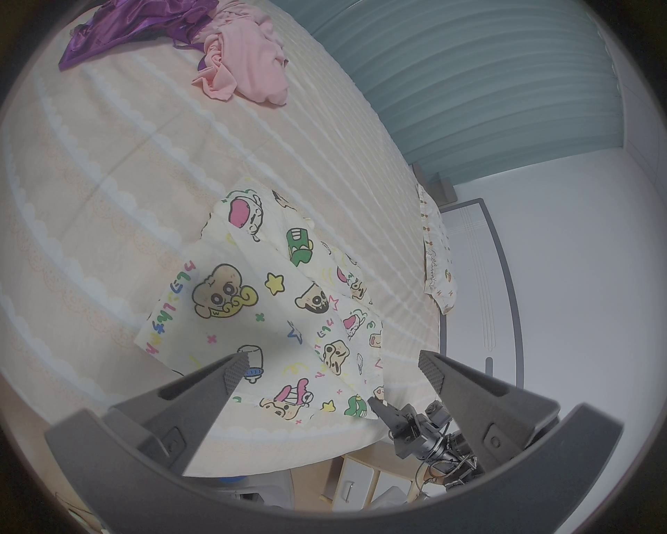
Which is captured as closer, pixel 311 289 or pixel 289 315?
pixel 289 315

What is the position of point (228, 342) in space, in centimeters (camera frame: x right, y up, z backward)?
(-8.0, -5.8, -12.1)

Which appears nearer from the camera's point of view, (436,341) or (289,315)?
(289,315)

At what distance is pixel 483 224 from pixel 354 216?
1305mm

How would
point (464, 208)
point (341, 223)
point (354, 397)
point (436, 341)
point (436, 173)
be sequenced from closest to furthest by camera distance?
point (354, 397)
point (341, 223)
point (436, 341)
point (464, 208)
point (436, 173)

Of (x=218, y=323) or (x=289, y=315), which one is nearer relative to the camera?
(x=218, y=323)

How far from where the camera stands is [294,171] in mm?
270

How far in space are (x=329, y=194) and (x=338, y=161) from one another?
12.0 centimetres

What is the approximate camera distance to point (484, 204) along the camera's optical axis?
1.140 meters

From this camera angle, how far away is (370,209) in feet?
1.498

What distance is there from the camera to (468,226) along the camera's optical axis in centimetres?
114.7

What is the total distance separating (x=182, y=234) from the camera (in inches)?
5.60

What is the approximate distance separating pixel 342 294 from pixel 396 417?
212 mm

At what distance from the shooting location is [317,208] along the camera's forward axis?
0.298m

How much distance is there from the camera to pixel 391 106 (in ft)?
3.303

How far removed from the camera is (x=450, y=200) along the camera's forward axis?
4.383 ft

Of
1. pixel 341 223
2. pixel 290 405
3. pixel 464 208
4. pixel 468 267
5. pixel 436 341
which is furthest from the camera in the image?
pixel 464 208

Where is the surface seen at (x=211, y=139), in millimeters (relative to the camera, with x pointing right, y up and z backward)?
(-153, 162, -171)

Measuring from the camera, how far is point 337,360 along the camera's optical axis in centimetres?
21.9

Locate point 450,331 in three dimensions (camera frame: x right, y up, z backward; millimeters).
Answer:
(692, -376, -903)

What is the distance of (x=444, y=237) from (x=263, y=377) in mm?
1221

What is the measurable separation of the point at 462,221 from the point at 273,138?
4.802ft

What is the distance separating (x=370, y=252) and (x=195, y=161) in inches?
14.38
